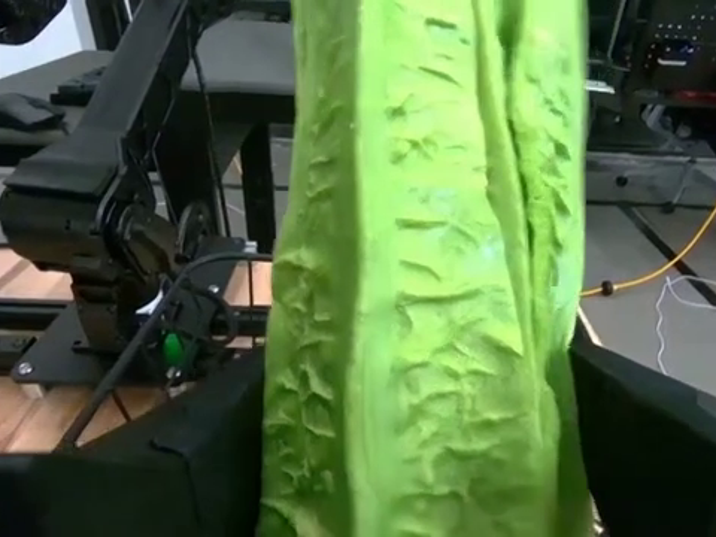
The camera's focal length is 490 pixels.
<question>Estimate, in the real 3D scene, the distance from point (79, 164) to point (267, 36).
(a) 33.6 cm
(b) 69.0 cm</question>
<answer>b</answer>
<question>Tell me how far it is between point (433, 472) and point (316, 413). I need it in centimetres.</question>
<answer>2.0 cm</answer>
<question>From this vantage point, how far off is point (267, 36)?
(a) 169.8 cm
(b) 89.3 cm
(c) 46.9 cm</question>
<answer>b</answer>
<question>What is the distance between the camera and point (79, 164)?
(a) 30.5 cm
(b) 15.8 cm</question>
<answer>a</answer>
